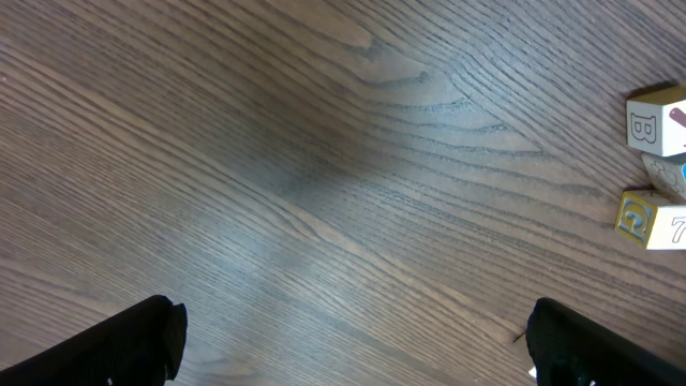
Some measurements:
Query: Relative to my gripper, is the cube near <656, 110> on the left or the right?
Result: right
Query: The cube near <656, 110>: how far in front of the fingers, along the direction the hand points, in centimeters? Leave out the unit.
Result: 12.3
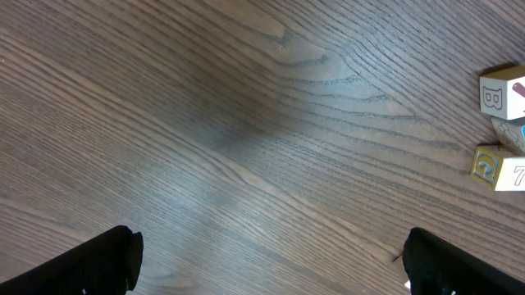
Query: Relative to my gripper, is the cube near <502, 84> on the left or the right?
Result: right
Query: The cube near <502, 84>: how far in front of the fingers, along the direction the hand points, in centimeters? Leave out the unit.
Result: 12.3
